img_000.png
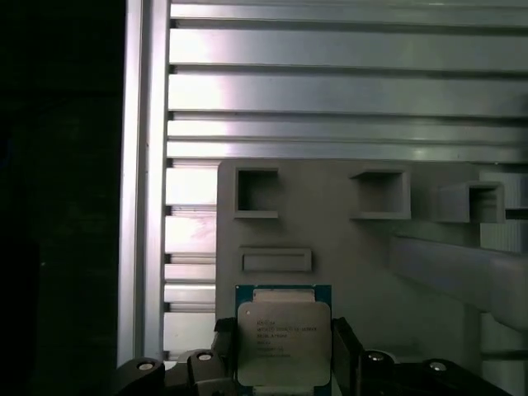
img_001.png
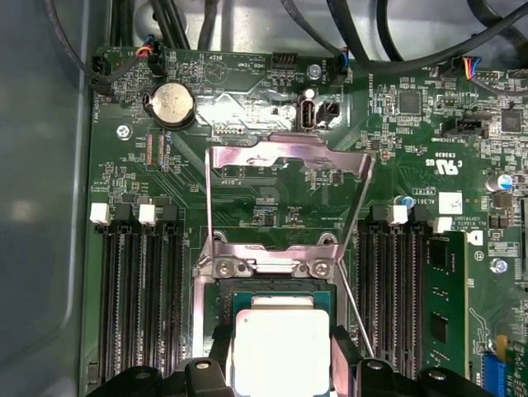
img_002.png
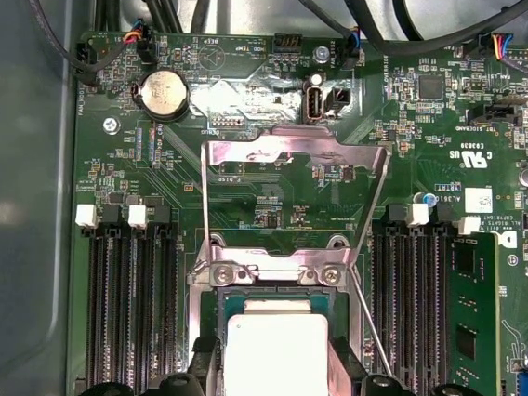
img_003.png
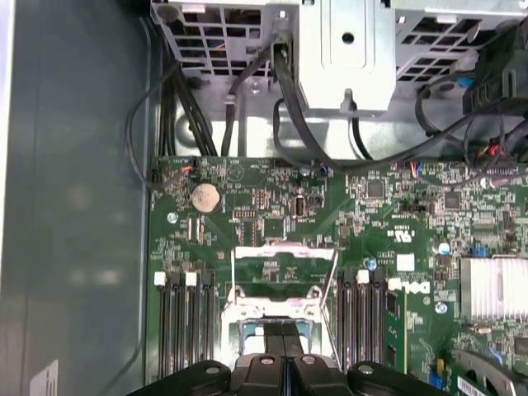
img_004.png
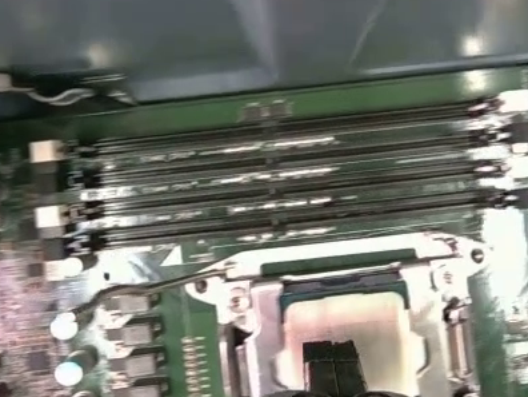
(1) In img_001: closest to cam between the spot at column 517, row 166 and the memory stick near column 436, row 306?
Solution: memory stick near column 436, row 306
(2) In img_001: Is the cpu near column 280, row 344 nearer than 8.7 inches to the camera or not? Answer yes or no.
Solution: Yes.
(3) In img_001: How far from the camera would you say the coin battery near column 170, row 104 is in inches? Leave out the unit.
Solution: 6.2
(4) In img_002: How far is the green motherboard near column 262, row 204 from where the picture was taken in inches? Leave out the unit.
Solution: 6.5
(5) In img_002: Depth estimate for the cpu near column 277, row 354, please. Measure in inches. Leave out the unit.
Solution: 5.9
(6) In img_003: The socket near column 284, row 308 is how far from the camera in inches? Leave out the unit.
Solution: 8.9
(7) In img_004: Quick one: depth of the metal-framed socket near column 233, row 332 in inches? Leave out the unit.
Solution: 7.1
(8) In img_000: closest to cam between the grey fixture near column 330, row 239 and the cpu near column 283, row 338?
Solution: cpu
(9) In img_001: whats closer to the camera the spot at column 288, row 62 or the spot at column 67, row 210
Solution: spot at column 67, row 210
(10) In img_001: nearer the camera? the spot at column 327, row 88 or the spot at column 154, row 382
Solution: spot at column 154, row 382
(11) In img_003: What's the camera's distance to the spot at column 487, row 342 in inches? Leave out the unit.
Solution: 9.3
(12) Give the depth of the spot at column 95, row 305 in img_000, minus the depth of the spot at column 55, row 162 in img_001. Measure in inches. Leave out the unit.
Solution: 37.1
